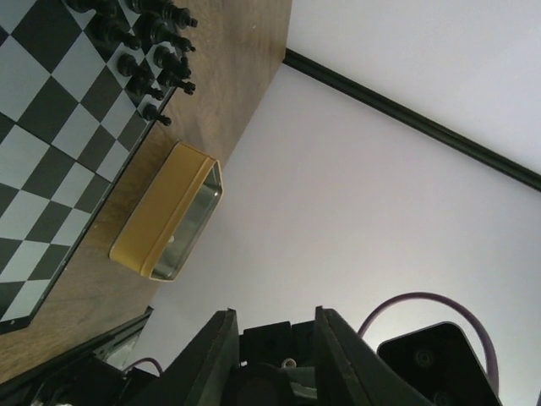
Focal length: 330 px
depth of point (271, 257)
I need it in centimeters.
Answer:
81.8
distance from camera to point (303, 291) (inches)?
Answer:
32.0
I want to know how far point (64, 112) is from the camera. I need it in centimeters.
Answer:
20.5
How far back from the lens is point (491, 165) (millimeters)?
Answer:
877
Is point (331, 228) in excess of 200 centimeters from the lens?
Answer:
no
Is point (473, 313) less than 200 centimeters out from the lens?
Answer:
yes
